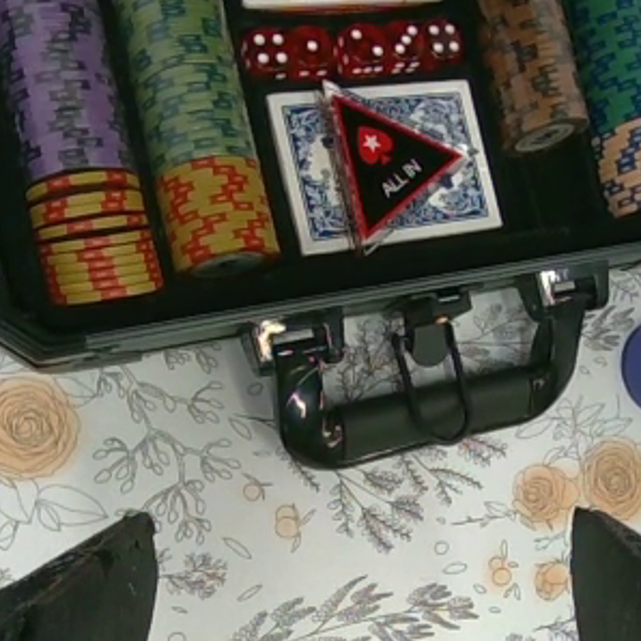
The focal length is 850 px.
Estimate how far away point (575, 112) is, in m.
0.35
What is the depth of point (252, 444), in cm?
34.1
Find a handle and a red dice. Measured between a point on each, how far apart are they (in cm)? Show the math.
Handle: at (328, 437), depth ≈ 32.9 cm
Red dice: at (362, 48), depth ≈ 34.4 cm
Difference across the image ≈ 16.0 cm
Depth difference = 34.4 - 32.9 = 1.5 cm
Total distance = √(difference across the image² + depth difference²) = √(16.0² + 1.5²) = 16.1 cm
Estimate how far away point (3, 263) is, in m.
0.27
